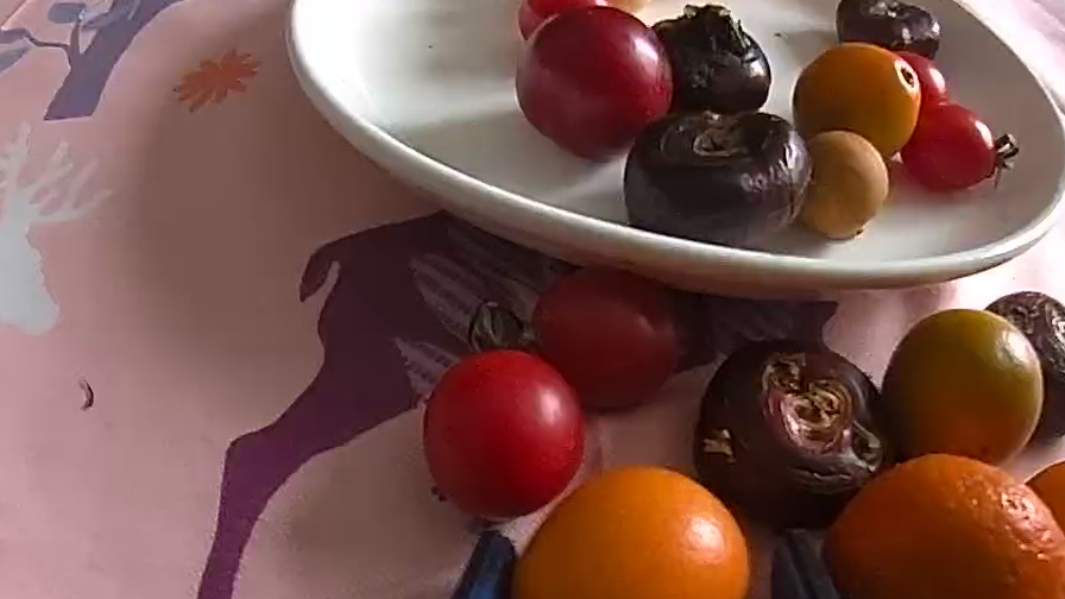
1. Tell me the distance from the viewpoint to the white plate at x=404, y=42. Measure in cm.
It's about 21.4 cm away.
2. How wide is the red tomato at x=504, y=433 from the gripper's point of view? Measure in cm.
About 2.8 cm, judging by the image.
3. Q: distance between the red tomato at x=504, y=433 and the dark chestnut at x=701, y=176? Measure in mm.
Roughly 73 mm.
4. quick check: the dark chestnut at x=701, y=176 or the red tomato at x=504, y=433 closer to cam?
The red tomato, by the look of it.
